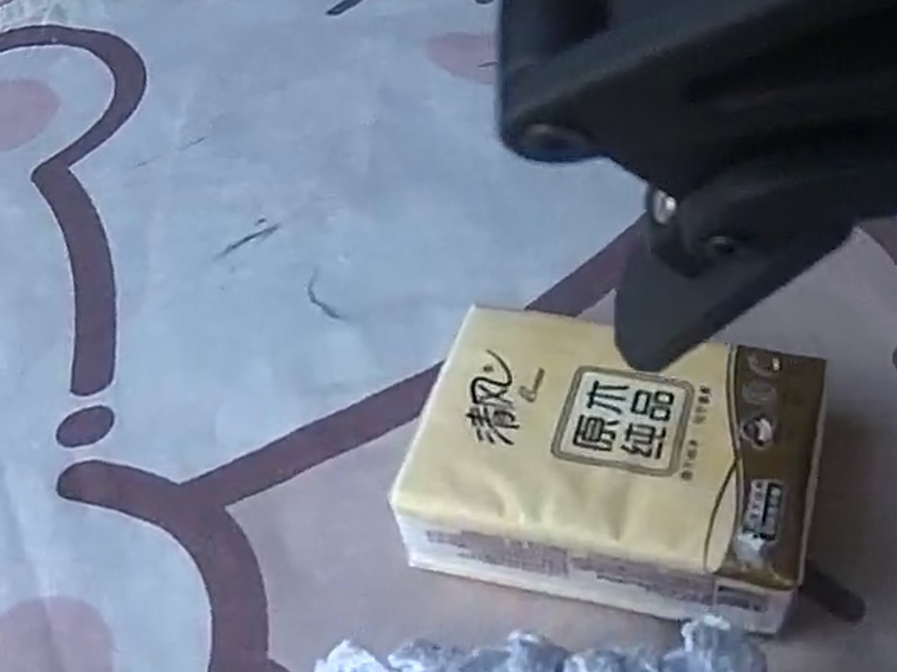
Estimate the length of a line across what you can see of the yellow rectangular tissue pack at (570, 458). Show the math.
Real size ≈ 7.3 cm
Edges: (415, 432), (814, 500)
Size in pixels = √((814 − 415)² + (500 − 432)²) = 405 px
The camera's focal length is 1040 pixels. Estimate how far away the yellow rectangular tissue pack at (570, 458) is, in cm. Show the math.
Depth = focal length × real size ÷ size in pixels = 1040 × 7.3 ÷ 405 = 18.7 cm
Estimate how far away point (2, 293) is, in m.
0.259
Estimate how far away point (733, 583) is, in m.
0.171
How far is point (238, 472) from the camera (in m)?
0.217
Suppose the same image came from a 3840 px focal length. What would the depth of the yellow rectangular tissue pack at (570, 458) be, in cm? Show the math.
Depth = focal length × real size ÷ size in pixels = 3840 × 7.3 ÷ 405 = 69.2 cm
